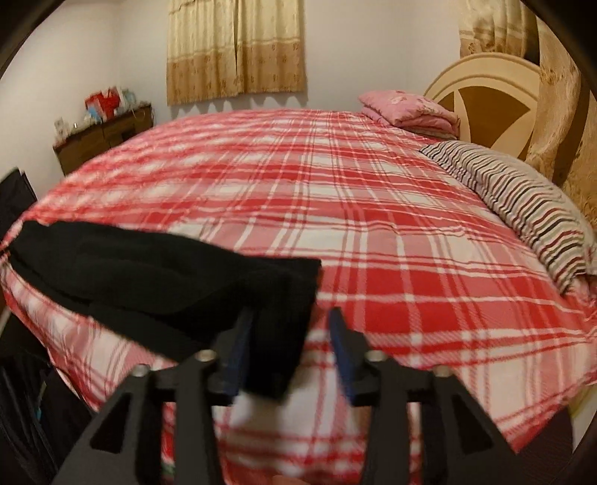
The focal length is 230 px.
depth offset the surface at (x=306, y=62) relative to the red-and-white plaid bedspread at pixel (x=355, y=223)	137 cm
the folded pink quilt at pixel (x=406, y=108) camera distance	80 cm
distance from camera to the surface at (x=281, y=184)	40 cm
distance from camera to the surface at (x=350, y=143)	61 cm
